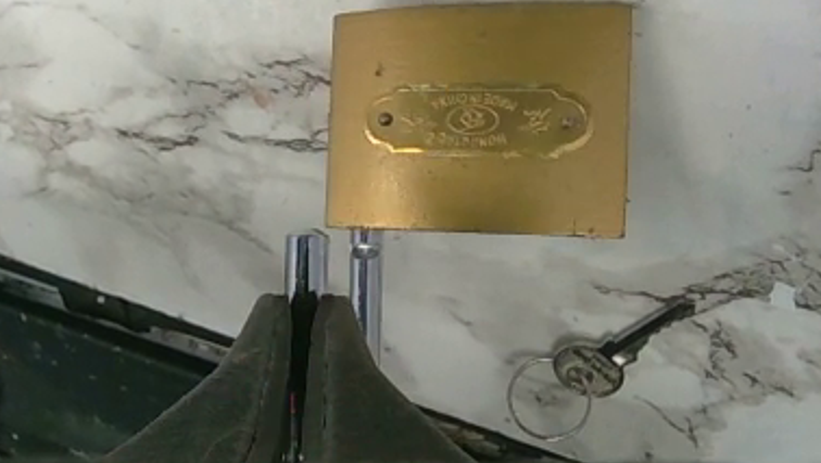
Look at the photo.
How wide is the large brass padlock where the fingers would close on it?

About 6.3 centimetres, judging by the image.

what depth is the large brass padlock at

Close to 18.2 centimetres.

